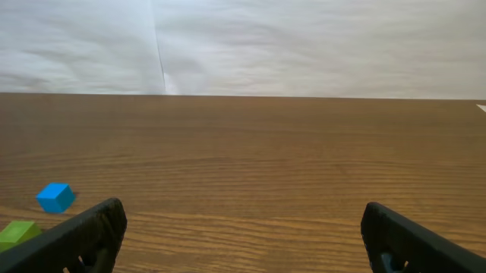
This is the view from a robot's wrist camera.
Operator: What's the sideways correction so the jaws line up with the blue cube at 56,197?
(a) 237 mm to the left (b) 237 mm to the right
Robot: a
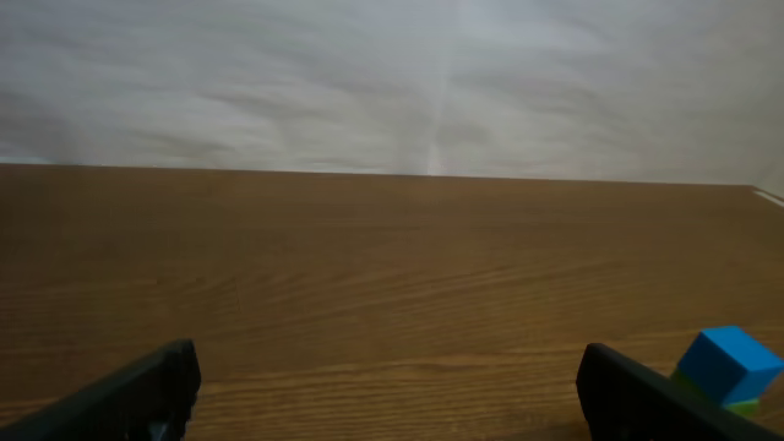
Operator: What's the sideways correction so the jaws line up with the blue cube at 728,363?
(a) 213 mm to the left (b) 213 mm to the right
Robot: b
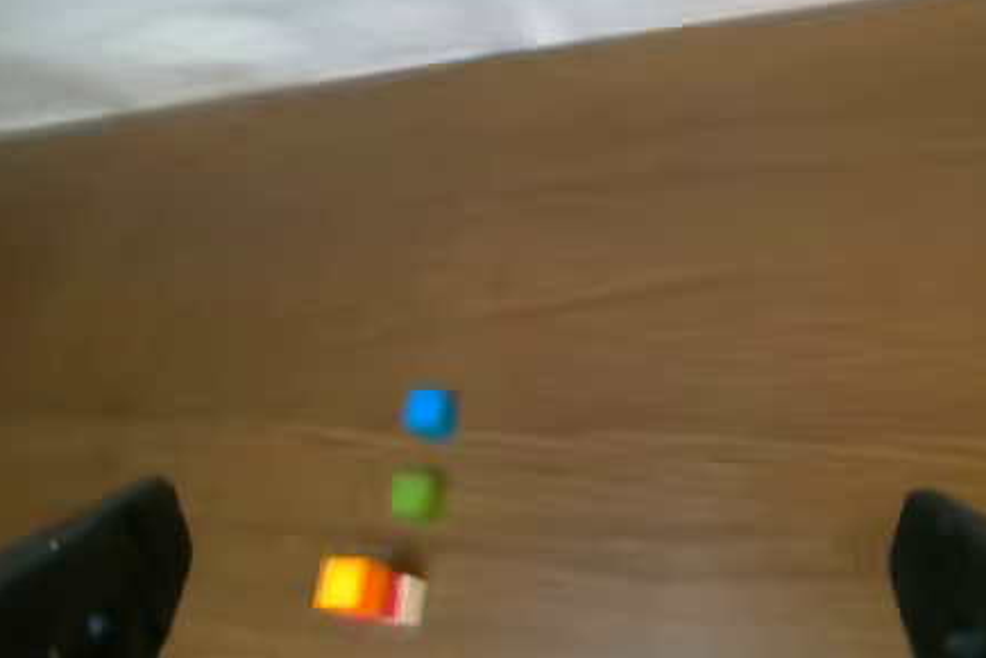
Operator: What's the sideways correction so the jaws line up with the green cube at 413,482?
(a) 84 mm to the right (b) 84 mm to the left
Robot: b
